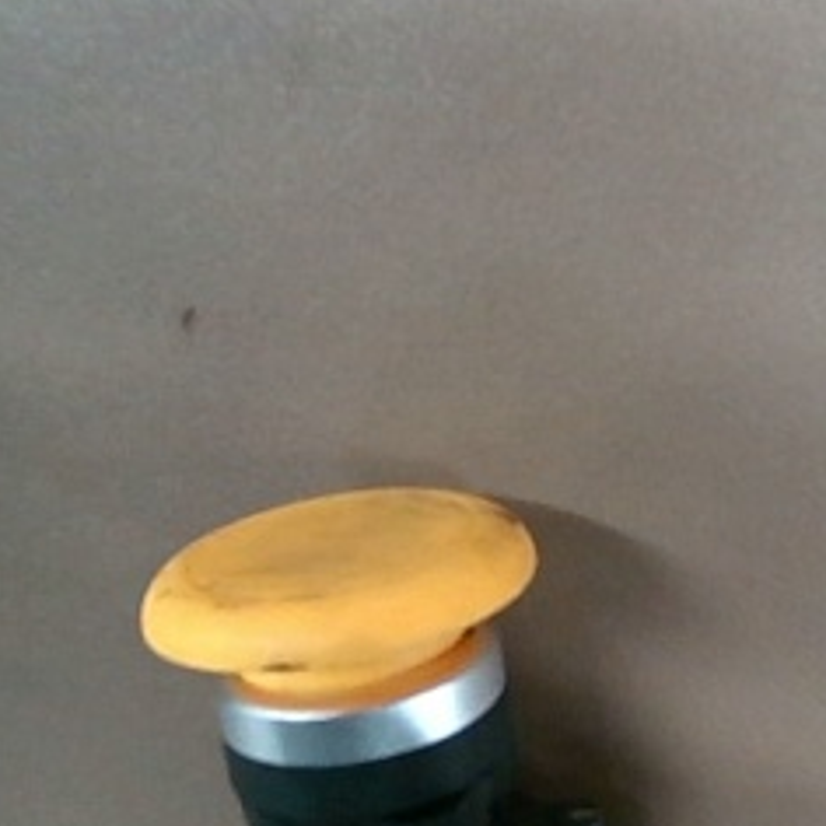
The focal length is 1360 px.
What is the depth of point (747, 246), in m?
0.139
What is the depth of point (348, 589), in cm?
12.8
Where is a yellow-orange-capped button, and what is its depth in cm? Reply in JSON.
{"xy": [327, 603], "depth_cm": 12.7}
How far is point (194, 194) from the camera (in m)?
0.149
